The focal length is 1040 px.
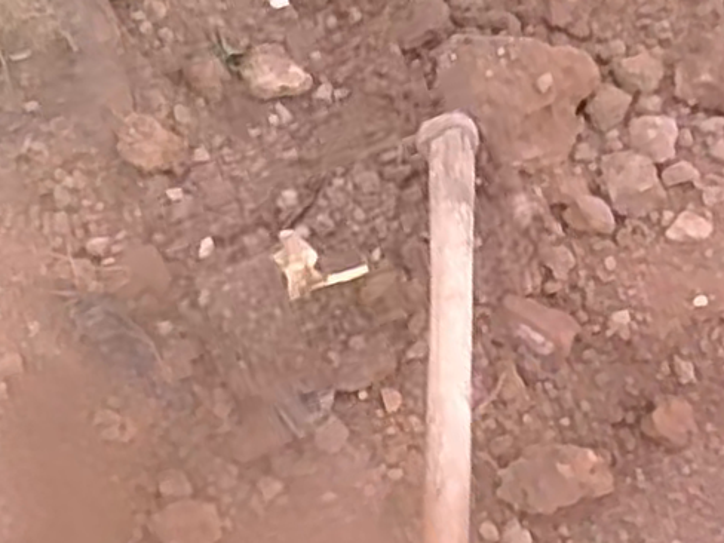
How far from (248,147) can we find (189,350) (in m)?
0.313

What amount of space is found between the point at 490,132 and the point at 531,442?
41.7 cm

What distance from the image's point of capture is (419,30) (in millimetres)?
1479

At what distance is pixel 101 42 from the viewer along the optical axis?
141.5cm

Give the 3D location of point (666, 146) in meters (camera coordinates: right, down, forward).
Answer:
(0.424, -0.174, 1.439)

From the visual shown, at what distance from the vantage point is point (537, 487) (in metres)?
1.229

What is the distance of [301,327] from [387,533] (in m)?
0.280

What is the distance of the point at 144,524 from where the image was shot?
4.258 feet

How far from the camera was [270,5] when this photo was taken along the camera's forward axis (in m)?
1.571

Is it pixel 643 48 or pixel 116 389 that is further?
pixel 643 48

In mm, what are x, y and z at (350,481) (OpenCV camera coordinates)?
(-14, 261, 1289)

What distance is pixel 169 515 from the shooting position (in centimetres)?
130.4

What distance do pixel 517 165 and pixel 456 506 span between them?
2.498ft

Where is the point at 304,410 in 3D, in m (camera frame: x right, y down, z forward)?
(-0.072, 0.174, 1.303)

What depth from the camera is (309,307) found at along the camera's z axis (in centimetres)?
122.7

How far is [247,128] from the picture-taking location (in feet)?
4.924

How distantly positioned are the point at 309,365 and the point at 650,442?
1.411 feet

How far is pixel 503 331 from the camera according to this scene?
1.330 m

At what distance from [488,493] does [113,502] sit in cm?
46.5

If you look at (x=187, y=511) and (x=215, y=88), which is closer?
(x=187, y=511)

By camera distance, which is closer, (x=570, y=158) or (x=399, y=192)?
(x=399, y=192)
